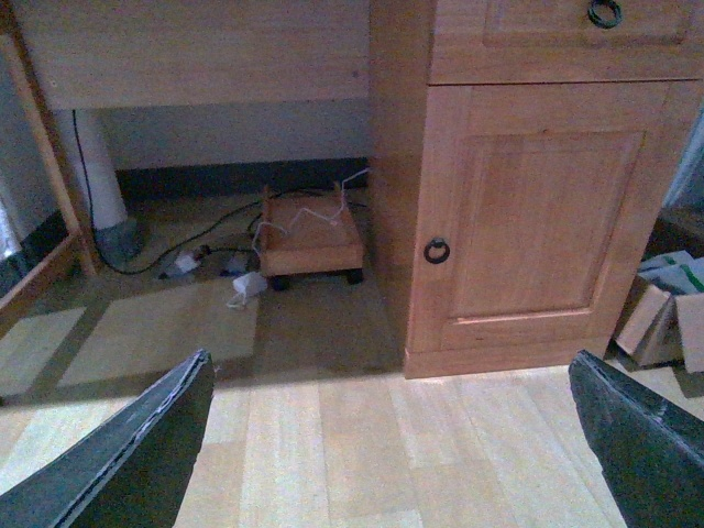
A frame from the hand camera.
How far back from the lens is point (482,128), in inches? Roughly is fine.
24 in

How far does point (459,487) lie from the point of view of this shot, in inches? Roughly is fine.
26 in

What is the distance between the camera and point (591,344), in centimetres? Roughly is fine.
84 cm

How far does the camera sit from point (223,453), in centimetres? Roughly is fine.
71 cm

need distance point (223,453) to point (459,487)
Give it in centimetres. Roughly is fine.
37 cm

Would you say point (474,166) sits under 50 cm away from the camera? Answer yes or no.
no

